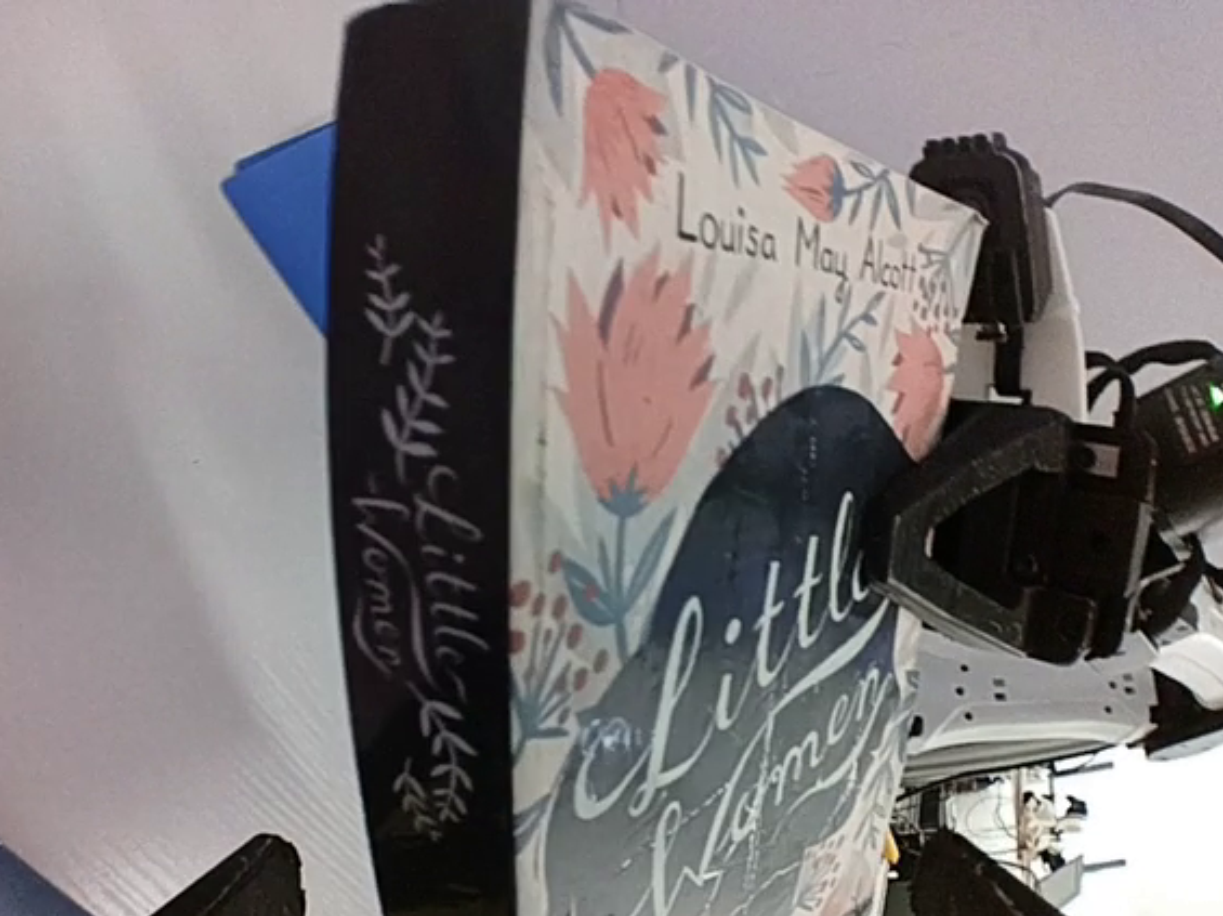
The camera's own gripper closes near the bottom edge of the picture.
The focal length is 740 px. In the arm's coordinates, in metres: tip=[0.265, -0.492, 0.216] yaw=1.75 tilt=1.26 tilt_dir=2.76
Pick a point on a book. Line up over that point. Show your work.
Book: pixel (641, 325)
Going straight down, the gripper lands at: (618, 879)
Offset right in the picture ≈ -0.044 m, ignoring height (the point only appears right of the landing spot because of the viewpoint)
Offset up in the picture ≈ 0.051 m
Picture right, in the arm's axes = (cos(yaw), sin(yaw)) = (cos(1.75), sin(1.75)) = (-0.178, 0.984)
Picture up, in the arm's axes = (-sin(yaw), cos(yaw)) = (-0.984, -0.178)
Move = offset right × picture right + offset up × picture up = -0.044 × (-0.178, 0.984) + 0.051 × (-0.984, -0.178) = (-0.042, -0.052) m
New position = tip + move = (0.265, -0.492) + (-0.042, -0.052) = (0.223, -0.544) m
Distance to move = √((-0.042)² + (-0.052)²) = 0.067 m
Lined up before moving (within 0.02 m)? 0.067 ≥ 0.02, so no
